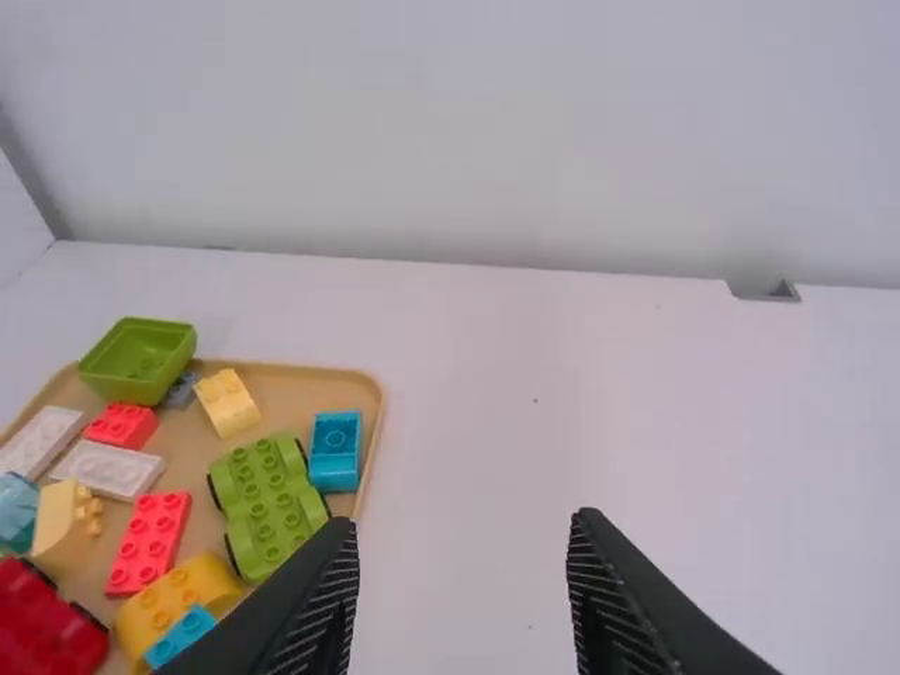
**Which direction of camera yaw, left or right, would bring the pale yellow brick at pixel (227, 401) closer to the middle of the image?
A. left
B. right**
A

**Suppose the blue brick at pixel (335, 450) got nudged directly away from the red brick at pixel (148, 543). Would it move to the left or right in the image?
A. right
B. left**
A

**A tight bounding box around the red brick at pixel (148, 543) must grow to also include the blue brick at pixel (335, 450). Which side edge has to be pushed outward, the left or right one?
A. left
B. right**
B

